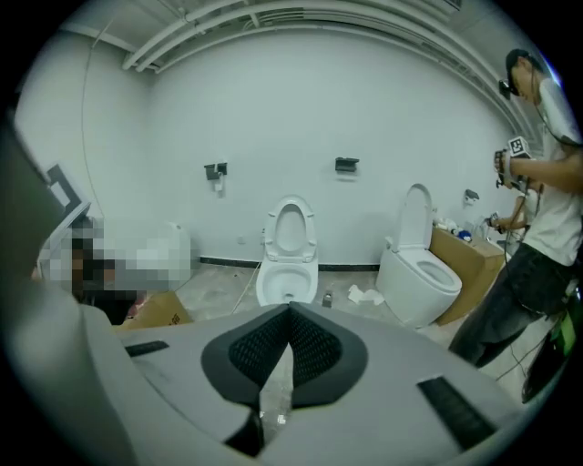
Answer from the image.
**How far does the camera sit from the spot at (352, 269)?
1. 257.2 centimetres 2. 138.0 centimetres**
2. 138.0 centimetres

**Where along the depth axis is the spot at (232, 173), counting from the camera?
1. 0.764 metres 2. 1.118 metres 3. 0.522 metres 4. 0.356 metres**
2. 1.118 metres

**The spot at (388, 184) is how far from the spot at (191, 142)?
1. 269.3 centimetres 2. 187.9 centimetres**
2. 187.9 centimetres

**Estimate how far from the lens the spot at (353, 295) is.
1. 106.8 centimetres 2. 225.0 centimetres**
1. 106.8 centimetres

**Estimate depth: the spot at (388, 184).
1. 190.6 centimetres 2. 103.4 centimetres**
2. 103.4 centimetres

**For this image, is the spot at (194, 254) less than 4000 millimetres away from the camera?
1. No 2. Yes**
2. Yes

